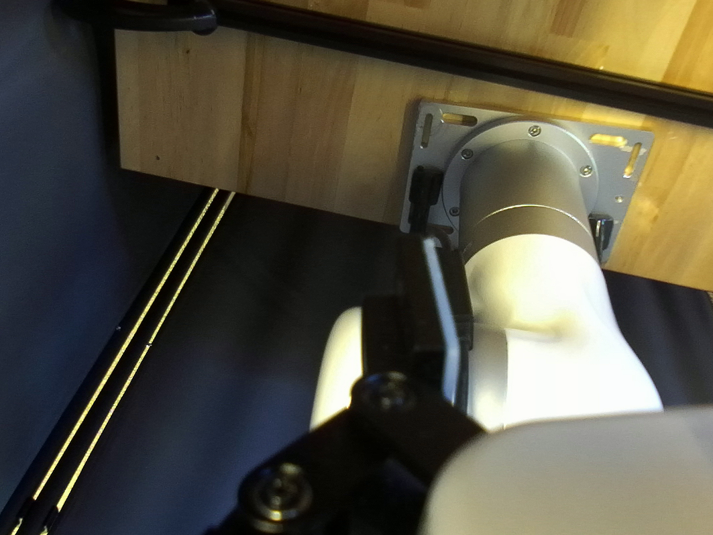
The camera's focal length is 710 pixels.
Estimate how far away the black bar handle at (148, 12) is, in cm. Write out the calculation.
Actual span ≈ 12.5 cm
Edges: (54, 0), (217, 22)
Span in the image = √((217 - 54)² + (22 - 0)²) = 164 px
Depth = focal length × actual span / span in the image = 710 × 12.5 / 164 = 54.1 cm
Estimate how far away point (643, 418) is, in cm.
7.8
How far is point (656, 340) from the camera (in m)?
1.031
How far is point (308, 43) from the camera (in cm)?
54.2
